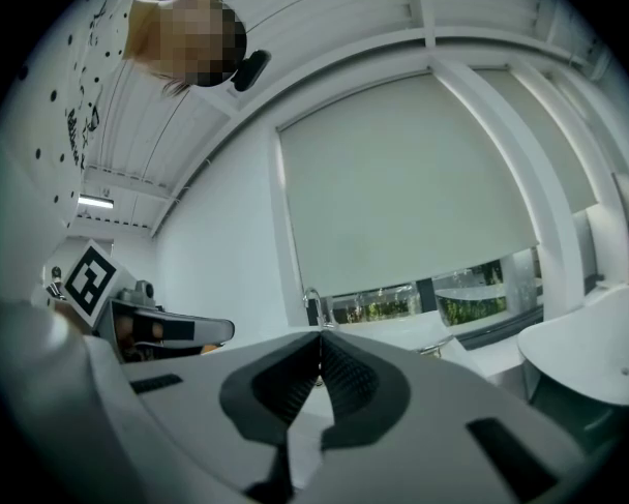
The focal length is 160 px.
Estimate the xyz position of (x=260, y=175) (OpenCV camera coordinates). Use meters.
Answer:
(-0.410, -0.573, 1.075)

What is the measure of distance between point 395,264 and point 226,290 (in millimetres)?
1217

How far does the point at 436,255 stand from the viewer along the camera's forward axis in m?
0.674

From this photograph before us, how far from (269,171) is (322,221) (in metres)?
0.549

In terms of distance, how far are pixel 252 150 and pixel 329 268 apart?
1.182 meters

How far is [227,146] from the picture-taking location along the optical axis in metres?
1.425

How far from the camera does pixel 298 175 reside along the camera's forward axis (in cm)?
112.1

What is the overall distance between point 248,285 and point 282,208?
0.587m

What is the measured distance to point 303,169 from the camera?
1.105 metres

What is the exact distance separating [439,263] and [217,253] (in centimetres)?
157.4

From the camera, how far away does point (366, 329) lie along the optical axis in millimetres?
628

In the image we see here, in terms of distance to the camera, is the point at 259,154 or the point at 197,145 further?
the point at 197,145

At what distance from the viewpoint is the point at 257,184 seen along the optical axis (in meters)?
1.078

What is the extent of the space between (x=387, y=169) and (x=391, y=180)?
0.083 metres

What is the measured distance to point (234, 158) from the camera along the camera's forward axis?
1297mm

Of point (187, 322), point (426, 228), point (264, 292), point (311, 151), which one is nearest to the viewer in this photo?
point (187, 322)

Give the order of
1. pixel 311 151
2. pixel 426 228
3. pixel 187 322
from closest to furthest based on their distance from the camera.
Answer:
pixel 187 322 → pixel 426 228 → pixel 311 151

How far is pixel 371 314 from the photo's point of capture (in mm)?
986

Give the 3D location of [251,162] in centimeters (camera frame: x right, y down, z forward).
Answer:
(-52.2, -73.3, 114.8)

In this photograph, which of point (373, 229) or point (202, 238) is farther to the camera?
point (202, 238)

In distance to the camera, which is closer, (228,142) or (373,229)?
(373,229)

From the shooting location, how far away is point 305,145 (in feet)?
3.682

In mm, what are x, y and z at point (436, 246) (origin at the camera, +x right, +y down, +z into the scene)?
(626, -28, 677)
